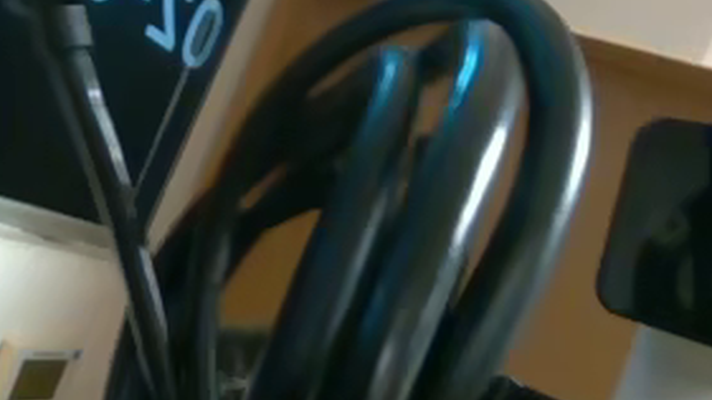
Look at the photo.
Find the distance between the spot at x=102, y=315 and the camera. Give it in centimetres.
95.4 cm.
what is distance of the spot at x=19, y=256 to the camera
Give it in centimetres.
79.4 cm.
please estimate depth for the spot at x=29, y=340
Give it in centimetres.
84.5 cm.
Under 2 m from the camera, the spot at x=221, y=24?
Yes.
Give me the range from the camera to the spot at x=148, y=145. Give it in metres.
1.005 m.
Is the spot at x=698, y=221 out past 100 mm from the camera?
Yes.
